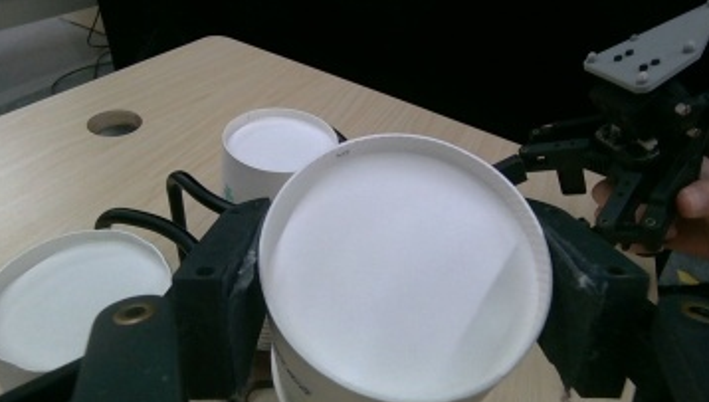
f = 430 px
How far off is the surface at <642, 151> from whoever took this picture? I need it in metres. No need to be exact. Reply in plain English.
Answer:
The surface at <642, 151> sits 0.27m from the camera.
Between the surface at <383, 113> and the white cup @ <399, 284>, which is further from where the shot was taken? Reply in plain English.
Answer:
Seen from the camera, of the white cup @ <399, 284> and the surface at <383, 113> the further one is the surface at <383, 113>.
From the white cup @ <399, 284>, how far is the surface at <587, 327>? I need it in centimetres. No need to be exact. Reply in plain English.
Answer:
The distance from the white cup @ <399, 284> to the surface at <587, 327> is 3cm.
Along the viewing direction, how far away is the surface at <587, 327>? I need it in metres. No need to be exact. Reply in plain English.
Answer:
The camera is separated from the surface at <587, 327> by 0.07m.
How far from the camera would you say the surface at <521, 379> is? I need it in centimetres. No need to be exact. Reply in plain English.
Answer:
The distance between the lens and the surface at <521, 379> is 28cm.
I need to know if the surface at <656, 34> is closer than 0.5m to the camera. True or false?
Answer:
True.
